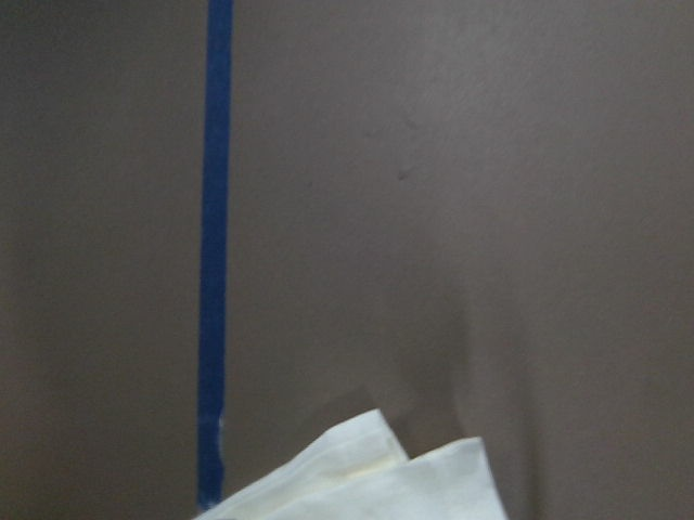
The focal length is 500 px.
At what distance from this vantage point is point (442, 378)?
19.2 centimetres

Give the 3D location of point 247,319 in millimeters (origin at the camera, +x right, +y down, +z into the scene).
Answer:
(-39, 23, 192)

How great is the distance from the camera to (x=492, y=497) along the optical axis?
0.603 ft

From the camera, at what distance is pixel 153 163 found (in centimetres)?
19.6

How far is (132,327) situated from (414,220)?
11.6 cm

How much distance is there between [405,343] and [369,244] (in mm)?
41

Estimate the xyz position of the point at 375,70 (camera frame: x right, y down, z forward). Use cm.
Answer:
(1.1, -7.6, 20.4)

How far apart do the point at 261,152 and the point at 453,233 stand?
82 mm

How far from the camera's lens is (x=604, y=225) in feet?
0.658

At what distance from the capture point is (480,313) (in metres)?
0.195

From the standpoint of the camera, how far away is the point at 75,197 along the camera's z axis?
0.194 m

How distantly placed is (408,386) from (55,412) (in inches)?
5.19

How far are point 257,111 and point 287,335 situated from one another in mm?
90

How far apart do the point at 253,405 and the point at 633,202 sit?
17.1 centimetres

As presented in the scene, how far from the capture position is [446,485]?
0.181m

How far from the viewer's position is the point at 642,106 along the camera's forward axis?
0.206 m

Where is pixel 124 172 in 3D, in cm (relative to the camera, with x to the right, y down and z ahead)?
(-8.7, -3.3, 19.6)

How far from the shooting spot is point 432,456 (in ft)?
0.582
